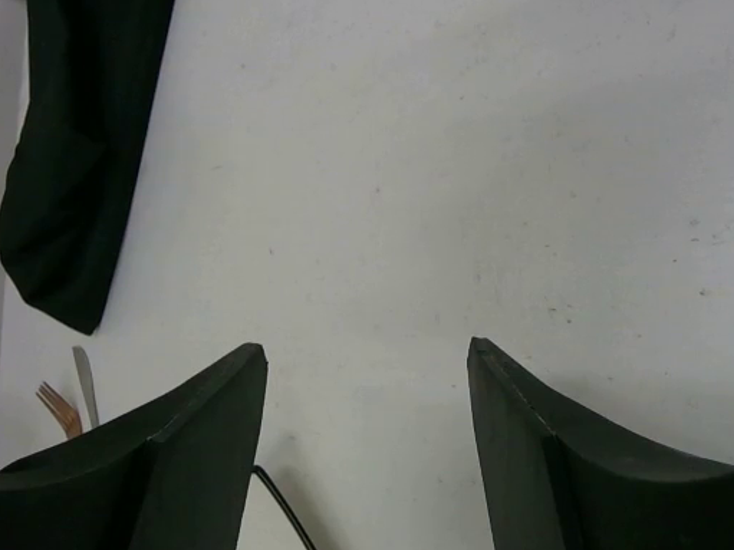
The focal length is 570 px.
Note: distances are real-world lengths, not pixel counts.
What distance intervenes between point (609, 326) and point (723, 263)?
41 millimetres

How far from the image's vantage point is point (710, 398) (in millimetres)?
171

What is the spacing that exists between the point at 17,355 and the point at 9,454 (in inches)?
3.86

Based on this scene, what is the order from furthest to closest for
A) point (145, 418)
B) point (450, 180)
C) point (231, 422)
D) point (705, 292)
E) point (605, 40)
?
point (450, 180)
point (605, 40)
point (705, 292)
point (231, 422)
point (145, 418)

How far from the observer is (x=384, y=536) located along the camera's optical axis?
25.0 centimetres

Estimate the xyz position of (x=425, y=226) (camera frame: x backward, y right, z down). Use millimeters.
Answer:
(-249, 26, -21)

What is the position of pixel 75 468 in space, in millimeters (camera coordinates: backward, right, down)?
(-72, -37, 24)

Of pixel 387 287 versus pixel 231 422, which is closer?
pixel 231 422

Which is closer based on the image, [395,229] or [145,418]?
[145,418]

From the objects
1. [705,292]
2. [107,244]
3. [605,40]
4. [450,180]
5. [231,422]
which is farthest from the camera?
[107,244]

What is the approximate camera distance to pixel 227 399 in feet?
0.377

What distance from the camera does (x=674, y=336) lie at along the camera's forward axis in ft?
0.590

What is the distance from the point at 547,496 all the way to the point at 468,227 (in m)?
0.168

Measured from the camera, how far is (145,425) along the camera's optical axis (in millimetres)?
92

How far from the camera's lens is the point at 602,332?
0.195 metres

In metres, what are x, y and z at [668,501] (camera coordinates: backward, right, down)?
(-0.043, 0.024, 0.018)

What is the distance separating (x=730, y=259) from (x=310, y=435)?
0.201m

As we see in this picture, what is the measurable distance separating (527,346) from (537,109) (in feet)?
0.302

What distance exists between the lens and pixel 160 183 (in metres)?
0.412

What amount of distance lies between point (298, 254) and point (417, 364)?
95mm

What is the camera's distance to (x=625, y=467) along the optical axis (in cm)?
6.5

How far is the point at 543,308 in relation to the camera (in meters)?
0.210
